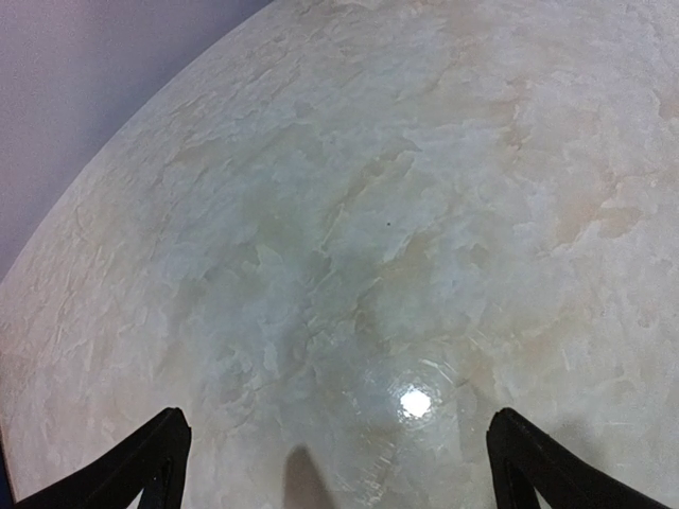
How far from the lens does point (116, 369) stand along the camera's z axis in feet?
0.647

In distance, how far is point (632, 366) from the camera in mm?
104

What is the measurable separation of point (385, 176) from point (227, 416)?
149 millimetres

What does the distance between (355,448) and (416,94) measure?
0.209 m

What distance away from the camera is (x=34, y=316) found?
0.900 feet

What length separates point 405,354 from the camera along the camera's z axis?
14.4 centimetres

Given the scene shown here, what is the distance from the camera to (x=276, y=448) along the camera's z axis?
0.462 ft

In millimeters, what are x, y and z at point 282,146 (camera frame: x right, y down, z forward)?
(-37, -70, 241)

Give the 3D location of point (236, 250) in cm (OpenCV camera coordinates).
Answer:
(-5.9, 0.1, 20.8)

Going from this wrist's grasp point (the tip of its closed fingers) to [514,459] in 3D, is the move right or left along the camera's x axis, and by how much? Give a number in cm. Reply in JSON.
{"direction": "right", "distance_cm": 4.6}

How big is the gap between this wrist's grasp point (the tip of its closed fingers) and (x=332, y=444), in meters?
0.051

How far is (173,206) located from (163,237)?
1.09 inches

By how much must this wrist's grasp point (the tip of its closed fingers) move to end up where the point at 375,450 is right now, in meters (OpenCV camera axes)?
(0.015, 0.027, 0.035)

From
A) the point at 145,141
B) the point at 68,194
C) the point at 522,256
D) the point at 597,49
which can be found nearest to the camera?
the point at 522,256

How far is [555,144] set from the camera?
165mm

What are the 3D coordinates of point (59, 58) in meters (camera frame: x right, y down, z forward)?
(-0.348, -0.238, 0.317)

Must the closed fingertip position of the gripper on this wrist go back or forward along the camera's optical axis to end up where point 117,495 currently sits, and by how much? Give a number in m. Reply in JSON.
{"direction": "back", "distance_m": 0.038}

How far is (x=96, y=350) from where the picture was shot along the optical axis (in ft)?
0.701

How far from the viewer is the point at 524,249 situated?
146 mm

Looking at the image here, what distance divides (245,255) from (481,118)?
6.27 inches

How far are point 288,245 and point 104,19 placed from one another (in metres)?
0.418

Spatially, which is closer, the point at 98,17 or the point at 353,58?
the point at 353,58

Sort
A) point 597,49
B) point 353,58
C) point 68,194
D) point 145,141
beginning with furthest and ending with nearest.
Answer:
point 68,194 > point 145,141 > point 353,58 > point 597,49

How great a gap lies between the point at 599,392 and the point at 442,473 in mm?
68

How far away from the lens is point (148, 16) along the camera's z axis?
365 mm

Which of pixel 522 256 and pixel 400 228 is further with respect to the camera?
pixel 400 228

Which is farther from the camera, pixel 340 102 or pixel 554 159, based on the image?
pixel 340 102
